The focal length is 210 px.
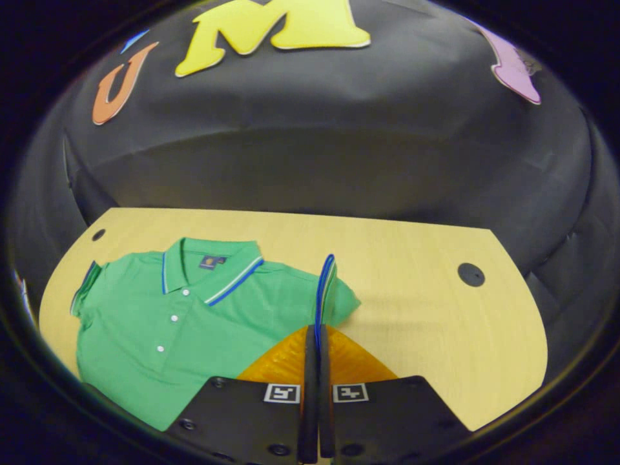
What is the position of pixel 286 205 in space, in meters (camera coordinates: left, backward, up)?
(0.046, -0.398, 0.059)

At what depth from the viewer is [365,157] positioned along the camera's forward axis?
0.306m

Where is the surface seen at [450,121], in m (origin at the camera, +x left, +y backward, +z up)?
(-0.218, -0.225, 0.201)

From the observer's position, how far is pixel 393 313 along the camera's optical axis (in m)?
0.218

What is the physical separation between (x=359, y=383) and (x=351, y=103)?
34.2 cm

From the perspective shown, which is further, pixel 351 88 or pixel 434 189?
pixel 434 189

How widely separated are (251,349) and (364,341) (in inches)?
4.74

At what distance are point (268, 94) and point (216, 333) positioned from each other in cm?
37.6

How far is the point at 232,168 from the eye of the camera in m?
0.349

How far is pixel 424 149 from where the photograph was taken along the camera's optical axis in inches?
10.78

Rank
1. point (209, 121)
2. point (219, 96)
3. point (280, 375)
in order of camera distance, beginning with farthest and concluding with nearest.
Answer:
point (209, 121), point (219, 96), point (280, 375)

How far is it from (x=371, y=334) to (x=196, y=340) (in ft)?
0.656

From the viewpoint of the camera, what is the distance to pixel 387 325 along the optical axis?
206 millimetres

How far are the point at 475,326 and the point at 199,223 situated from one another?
1.682ft

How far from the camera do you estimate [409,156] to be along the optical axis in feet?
0.948

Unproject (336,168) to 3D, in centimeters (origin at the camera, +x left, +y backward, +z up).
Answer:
(-4.4, -32.9, 12.1)

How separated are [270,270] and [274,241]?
75mm

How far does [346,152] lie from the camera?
0.305 metres

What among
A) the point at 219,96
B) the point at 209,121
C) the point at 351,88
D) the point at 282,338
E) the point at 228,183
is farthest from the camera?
the point at 228,183

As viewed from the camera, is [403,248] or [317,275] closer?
[317,275]

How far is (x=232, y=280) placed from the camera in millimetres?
259

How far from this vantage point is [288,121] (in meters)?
0.278

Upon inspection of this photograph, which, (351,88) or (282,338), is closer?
(282,338)
